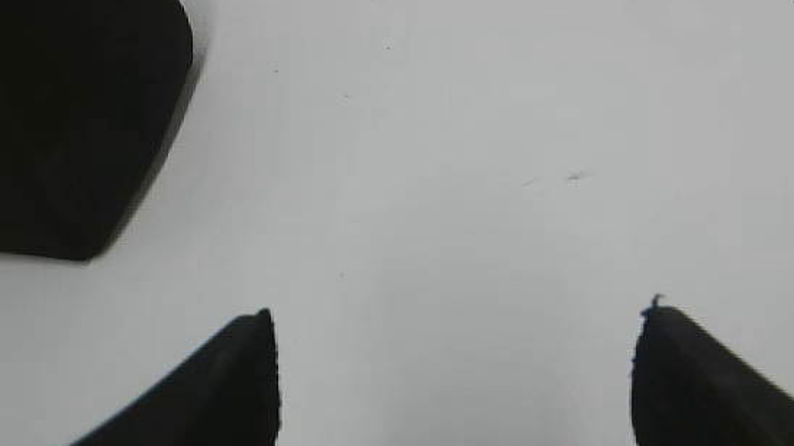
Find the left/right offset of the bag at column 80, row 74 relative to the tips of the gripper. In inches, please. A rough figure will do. 6in to the left.
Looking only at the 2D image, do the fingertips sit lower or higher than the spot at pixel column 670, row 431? Higher.
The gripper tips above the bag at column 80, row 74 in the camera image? No.
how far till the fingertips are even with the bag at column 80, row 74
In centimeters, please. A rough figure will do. ~21cm.
